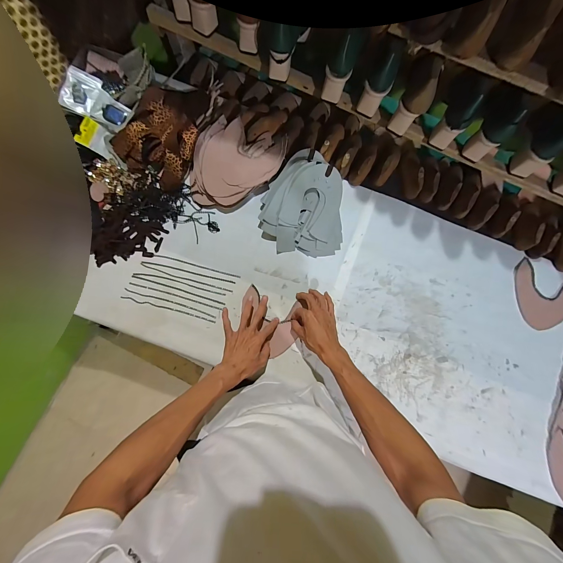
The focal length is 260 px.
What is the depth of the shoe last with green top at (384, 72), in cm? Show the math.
Edge pixels: (400, 38), (363, 115)
True size ~ 18.4 cm
Apparent size = sqrt((400 - 363)**2 + (115 - 38)**2) = 85 px
Depth = focal length * true size / apparent size = 260 * 18.4 / 85 = 56.3 cm
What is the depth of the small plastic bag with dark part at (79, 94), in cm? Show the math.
Edge pixels: (87, 73), (72, 112)
True size ~ 10.3 cm
Apparent size = sqrt((87 - 72)**2 + (112 - 73)**2) = 42 px
Depth = focal length * true size / apparent size = 260 * 10.3 / 42 = 63.8 cm
